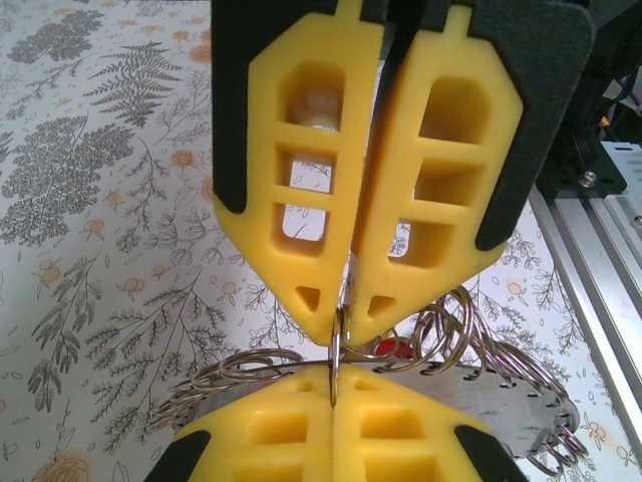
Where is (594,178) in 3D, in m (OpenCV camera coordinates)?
(0.226, -0.053, 0.324)

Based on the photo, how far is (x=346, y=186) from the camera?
2.69 inches

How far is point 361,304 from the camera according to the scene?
0.078 meters

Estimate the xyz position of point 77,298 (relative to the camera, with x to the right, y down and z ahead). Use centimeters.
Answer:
(-17.1, 3.9, 26.8)

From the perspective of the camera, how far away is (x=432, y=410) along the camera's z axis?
69 millimetres

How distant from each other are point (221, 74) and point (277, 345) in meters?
0.211

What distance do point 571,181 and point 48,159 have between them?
45.8 centimetres

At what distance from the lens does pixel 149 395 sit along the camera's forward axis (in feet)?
0.761

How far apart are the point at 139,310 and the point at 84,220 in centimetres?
10.1

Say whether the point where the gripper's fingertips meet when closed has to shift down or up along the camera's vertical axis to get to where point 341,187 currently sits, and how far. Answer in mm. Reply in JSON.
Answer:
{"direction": "up", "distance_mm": 44}

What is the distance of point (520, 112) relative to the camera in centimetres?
6.3

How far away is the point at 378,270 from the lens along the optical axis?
0.075 meters

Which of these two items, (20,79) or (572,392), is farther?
(20,79)

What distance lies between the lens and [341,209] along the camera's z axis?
7.0cm

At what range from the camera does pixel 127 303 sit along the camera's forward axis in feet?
0.874

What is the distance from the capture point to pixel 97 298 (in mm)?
268

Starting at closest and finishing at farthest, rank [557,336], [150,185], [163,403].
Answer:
1. [163,403]
2. [557,336]
3. [150,185]

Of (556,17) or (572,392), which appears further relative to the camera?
(572,392)

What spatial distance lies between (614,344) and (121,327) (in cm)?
32.5

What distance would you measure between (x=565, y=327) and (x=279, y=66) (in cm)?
27.5

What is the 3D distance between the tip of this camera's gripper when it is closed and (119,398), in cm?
19.4

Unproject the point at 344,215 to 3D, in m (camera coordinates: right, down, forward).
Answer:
(0.004, -0.005, 0.071)

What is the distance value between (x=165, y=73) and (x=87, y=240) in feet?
0.739

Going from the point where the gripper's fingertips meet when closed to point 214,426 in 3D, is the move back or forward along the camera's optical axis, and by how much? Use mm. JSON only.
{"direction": "back", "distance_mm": 28}

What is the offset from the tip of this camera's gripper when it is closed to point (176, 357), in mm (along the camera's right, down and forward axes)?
(-95, 39, 152)

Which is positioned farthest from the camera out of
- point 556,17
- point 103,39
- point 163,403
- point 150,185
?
point 103,39

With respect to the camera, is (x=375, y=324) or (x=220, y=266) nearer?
(x=375, y=324)
